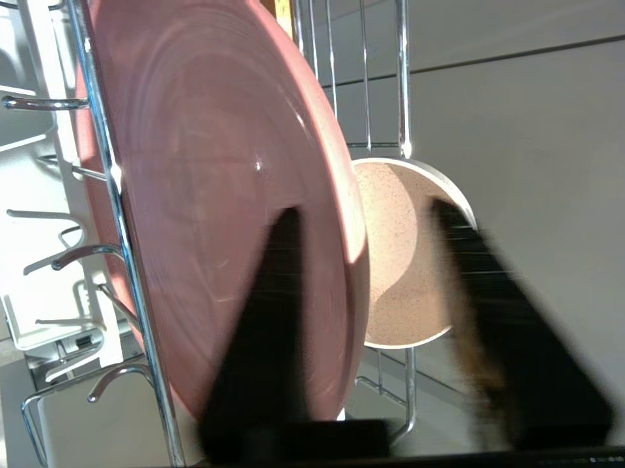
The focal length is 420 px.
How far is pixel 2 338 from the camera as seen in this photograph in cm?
56.4

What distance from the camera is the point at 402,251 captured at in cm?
28.4

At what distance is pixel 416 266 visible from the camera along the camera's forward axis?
0.914 feet

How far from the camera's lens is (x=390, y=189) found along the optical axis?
272 mm

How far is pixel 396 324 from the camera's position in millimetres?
271
